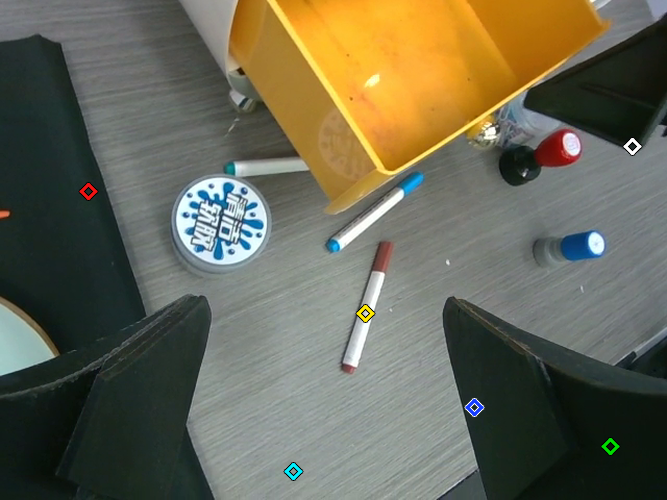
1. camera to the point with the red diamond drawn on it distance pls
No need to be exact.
around 293 millimetres
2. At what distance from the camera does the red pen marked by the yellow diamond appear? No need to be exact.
around 359 millimetres
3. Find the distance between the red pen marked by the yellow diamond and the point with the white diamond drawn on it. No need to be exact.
around 223 millimetres
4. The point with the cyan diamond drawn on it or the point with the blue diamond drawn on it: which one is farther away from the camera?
the point with the cyan diamond drawn on it
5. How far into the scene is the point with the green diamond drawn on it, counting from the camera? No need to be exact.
around 61 millimetres
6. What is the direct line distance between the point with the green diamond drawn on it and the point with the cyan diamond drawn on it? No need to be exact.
around 311 millimetres
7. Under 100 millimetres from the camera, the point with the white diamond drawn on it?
no
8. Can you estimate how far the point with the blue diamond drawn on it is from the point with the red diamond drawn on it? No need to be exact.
around 295 millimetres
